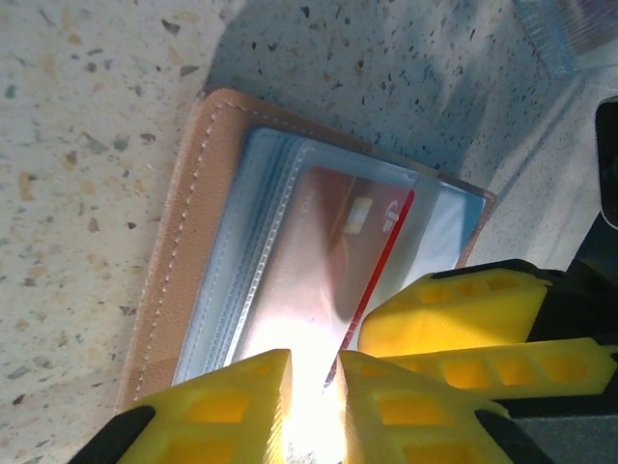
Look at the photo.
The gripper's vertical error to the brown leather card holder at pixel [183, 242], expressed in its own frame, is 3.4 cm up.
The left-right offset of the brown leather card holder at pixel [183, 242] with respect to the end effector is 2.8 cm left.
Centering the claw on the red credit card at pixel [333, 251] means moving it 0.5 cm right and 2.0 cm up.
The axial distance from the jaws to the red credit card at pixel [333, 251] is 2.3 cm.
